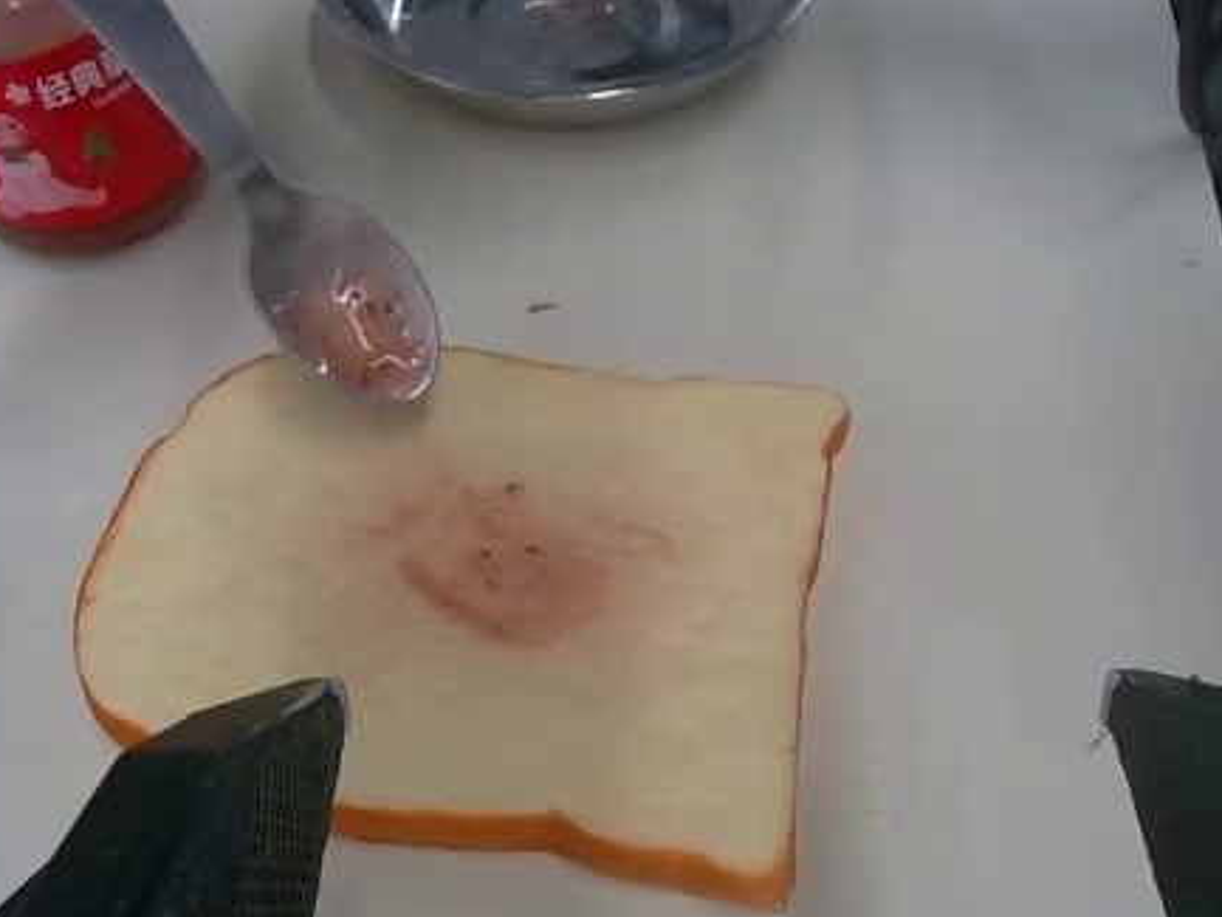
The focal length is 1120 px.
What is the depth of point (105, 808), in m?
0.070
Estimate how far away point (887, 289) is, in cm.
26.3
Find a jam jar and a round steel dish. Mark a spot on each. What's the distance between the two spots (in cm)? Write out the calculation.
Jam jar: at (69, 162), depth ≈ 24.5 cm
Round steel dish: at (529, 26), depth ≈ 31.4 cm
Offset across the image ≈ 11.6 cm
Depth offset = 31.4 − 24.5 = 6.9 cm
Distance = √(offset across the image² + depth offset²) = √(11.6² + 6.9²) = 13.5 cm
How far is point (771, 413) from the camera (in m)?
0.230
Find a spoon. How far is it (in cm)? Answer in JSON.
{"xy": [340, 294], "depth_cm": 20.5}
